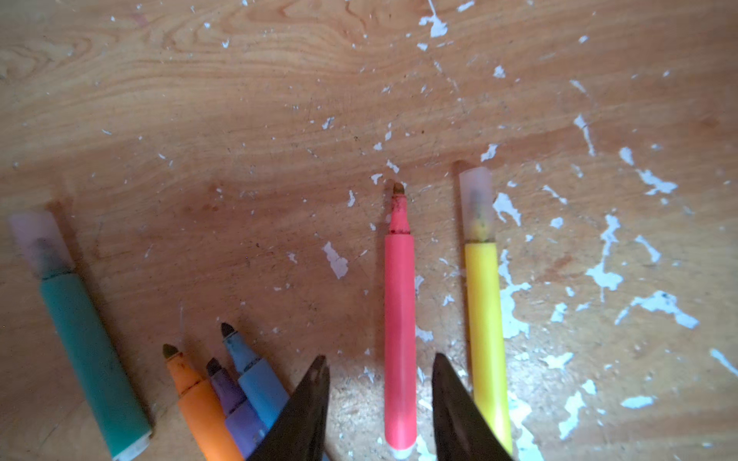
the bench at (279, 120) distance from lens - 15.3 cm.
point (476, 56) vs the orange pen at (200, 407) farther - Point (476, 56).
range to the green pen at (88, 351) - 13.6 cm.
depth to the yellow pen at (483, 319) - 12.5 cm.
the pink-red pen at (399, 319) depth value - 12.8 cm.
depth to point (531, 407) - 13.1 cm.
point (410, 196) camera range - 14.4 cm.
